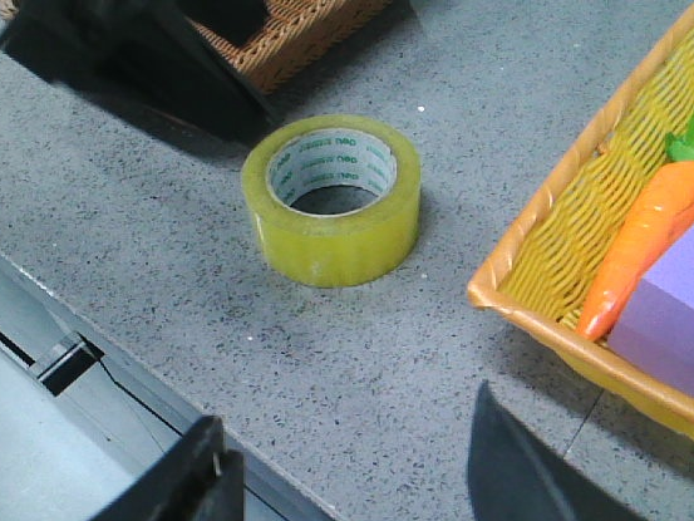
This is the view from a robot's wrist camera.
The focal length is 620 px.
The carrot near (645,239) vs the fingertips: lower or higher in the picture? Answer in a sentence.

The carrot near (645,239) is higher in the picture.

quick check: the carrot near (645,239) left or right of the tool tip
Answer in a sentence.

Aligning the TCP with the carrot near (645,239) requires a shift to the right.

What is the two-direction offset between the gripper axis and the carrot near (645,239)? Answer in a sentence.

In the end effector's frame, pointing the fingers straight at the carrot near (645,239) calls for a shift of 0.164 m right and 0.025 m down.

